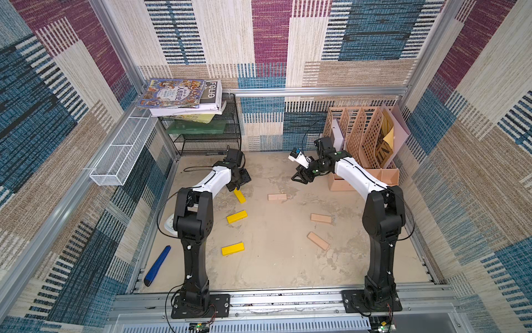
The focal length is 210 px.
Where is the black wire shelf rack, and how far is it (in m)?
(189, 135), 1.162 m
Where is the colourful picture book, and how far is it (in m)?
(162, 93), 0.828 m
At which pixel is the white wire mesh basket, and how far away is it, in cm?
(114, 164), 72.5 cm
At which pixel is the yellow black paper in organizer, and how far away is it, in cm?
(384, 148), 100.8 cm
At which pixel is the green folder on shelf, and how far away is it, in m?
(174, 126), 1.014 m
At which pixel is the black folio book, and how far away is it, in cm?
(211, 103), 81.5 cm
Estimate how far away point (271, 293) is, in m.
0.787
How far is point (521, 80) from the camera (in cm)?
54.3
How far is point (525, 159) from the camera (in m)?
0.540
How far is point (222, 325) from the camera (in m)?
0.720
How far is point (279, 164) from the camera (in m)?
1.179
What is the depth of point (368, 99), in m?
1.019
